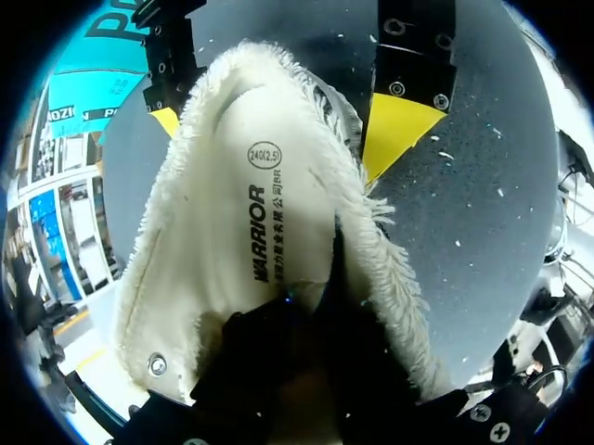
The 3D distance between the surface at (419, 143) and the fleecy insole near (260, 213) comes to 8cm.
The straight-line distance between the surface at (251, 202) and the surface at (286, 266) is 3cm.
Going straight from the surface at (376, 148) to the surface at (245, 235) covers 7cm.
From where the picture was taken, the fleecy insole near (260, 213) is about 9cm away.
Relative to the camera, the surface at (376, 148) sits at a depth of 7cm.
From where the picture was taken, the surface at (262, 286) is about 10cm away.
